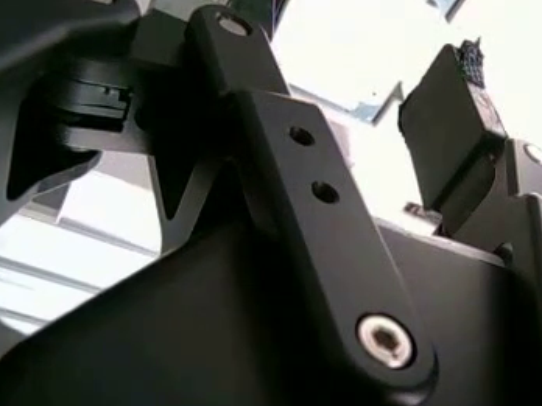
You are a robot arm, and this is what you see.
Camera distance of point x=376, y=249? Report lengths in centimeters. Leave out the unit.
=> 8.0
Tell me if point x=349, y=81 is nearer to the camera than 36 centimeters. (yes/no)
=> Yes.
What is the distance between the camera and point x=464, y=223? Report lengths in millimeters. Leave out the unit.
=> 130
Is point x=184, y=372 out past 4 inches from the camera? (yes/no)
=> No.
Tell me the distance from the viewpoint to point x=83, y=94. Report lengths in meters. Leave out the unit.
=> 0.115
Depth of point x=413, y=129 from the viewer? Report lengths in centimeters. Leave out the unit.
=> 16.2
